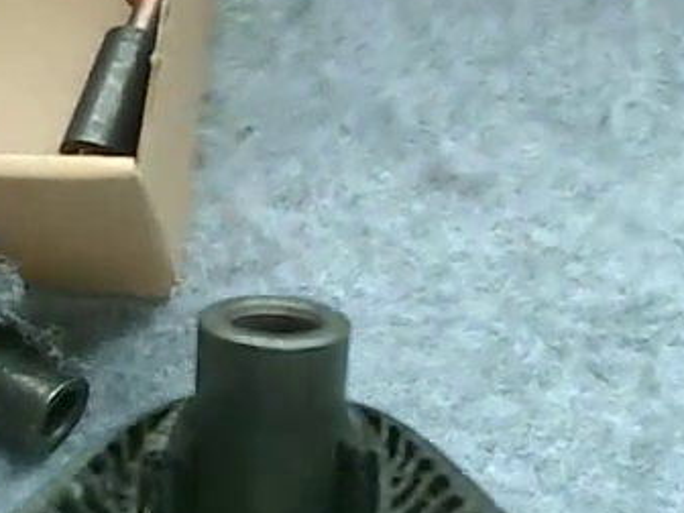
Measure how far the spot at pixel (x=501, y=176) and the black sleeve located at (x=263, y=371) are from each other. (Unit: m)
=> About 0.136 m.
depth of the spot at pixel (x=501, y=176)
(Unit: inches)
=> It's roughly 8.9 in from the lens.
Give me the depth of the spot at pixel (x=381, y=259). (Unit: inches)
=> It's 8.4 in away.
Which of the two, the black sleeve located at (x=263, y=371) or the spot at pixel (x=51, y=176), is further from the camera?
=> The spot at pixel (x=51, y=176) sits farther back.
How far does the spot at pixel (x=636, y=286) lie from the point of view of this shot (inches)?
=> Somewhere near 8.4 in.
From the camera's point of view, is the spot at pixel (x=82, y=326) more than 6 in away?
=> yes
